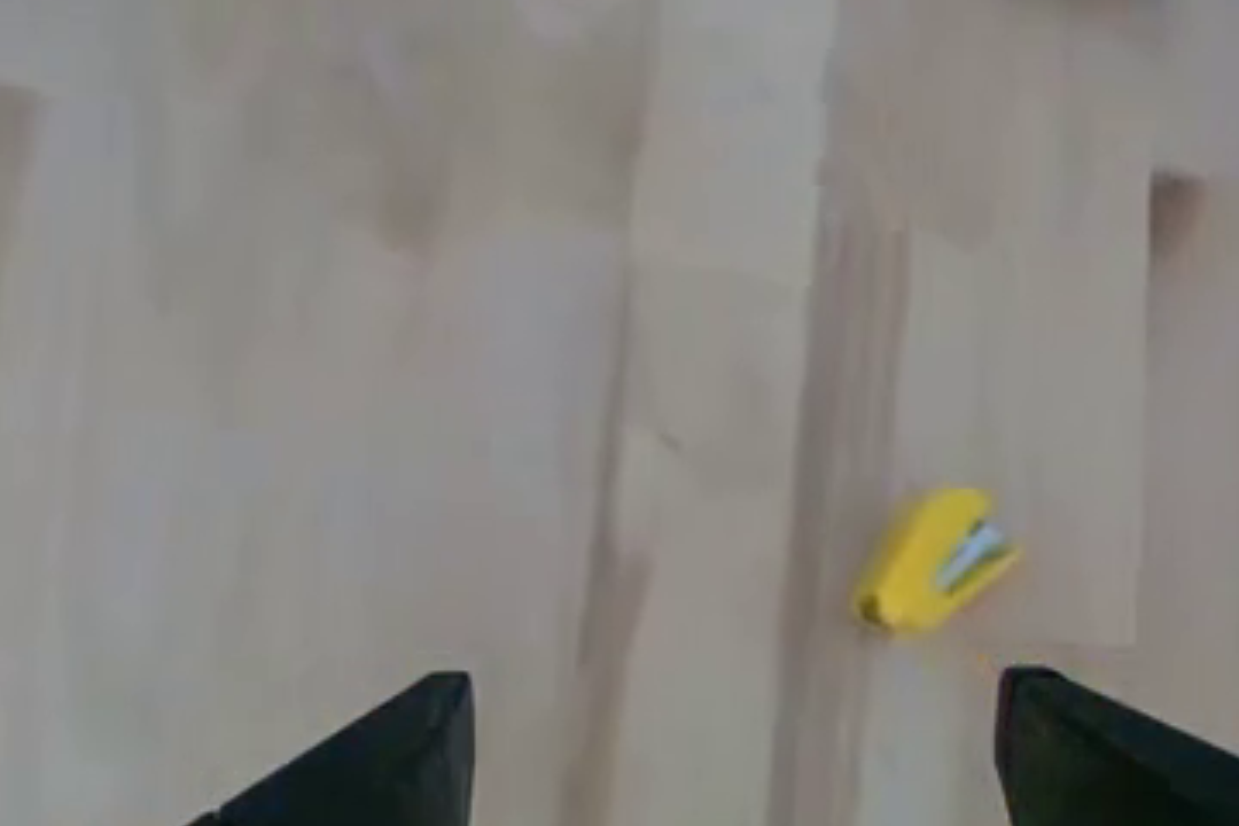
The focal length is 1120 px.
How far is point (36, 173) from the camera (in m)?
0.251
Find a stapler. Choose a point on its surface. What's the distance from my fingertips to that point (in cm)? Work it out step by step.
Where the fingertips would meet: pixel (732, 709), depth ≈ 11.0 cm
Stapler: pixel (937, 559), depth ≈ 25.8 cm
Forward = object depth − fingertip depth = 25.8 − 11.0 = 14.8 cm
Right of the fingertips ≈ 6.1 cm
Down from the fingertips ≈ -0.9 cm
Total distance = √(forward² + right² + down²) = √(14.8² + 6.1² + (-0.9)²) = 16.0 cm
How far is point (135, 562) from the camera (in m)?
0.243
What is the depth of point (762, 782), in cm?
25.9
